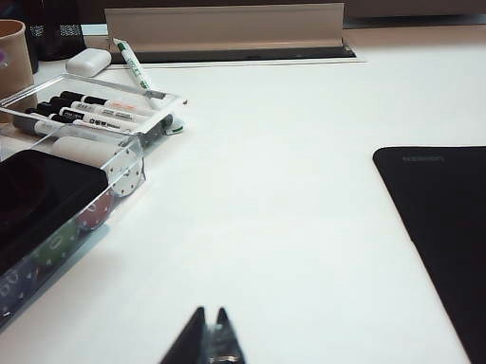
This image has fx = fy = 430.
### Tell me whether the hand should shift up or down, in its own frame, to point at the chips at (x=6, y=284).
Shift down.

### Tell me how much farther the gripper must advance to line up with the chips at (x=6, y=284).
Around 11.1 centimeters forward.

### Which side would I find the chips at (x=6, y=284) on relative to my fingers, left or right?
It's left for the chips at (x=6, y=284).

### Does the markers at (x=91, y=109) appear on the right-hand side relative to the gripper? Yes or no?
No.

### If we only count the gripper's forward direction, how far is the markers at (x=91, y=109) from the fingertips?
Around 35.3 centimeters forward.

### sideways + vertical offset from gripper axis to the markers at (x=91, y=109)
You'd move 16.2 centimeters left and 10.0 centimeters down.

